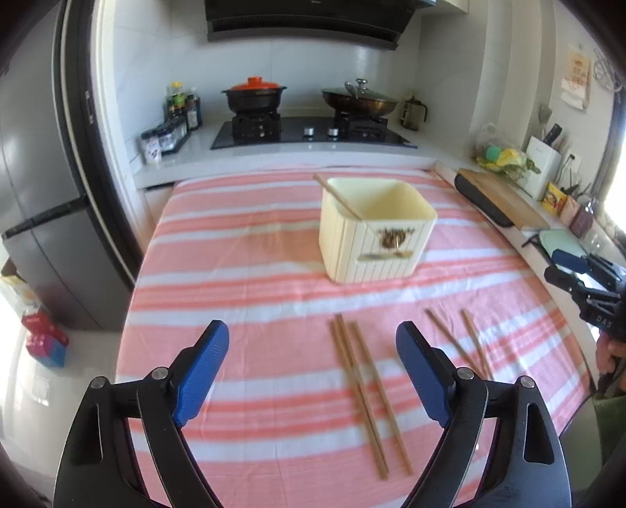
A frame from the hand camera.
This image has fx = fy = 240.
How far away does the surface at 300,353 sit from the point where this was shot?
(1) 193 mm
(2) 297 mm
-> (2)
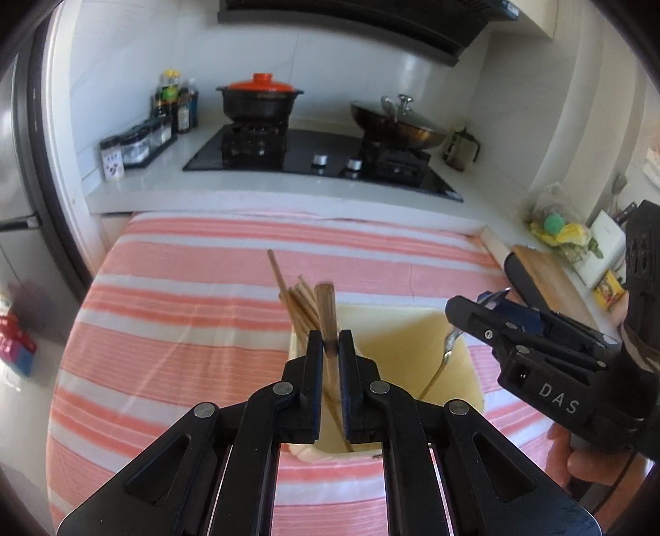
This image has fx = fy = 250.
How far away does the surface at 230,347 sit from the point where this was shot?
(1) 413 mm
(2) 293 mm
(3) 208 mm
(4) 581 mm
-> (2)
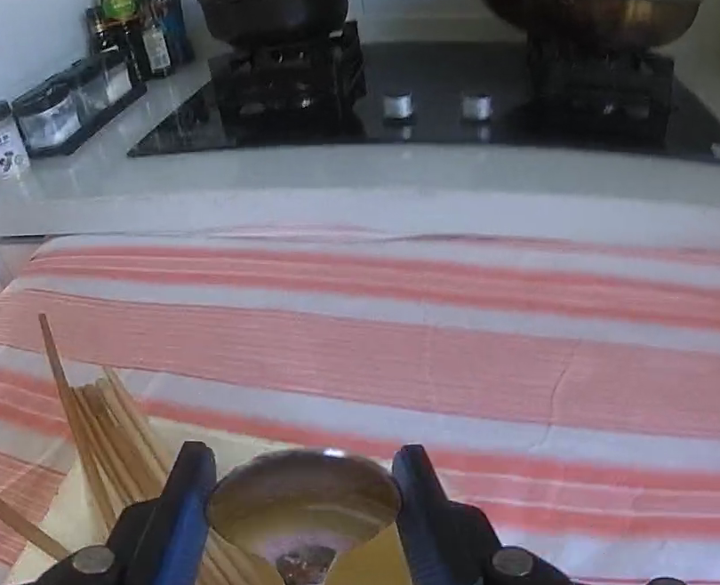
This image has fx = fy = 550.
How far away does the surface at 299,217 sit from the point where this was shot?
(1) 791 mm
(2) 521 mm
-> (2)
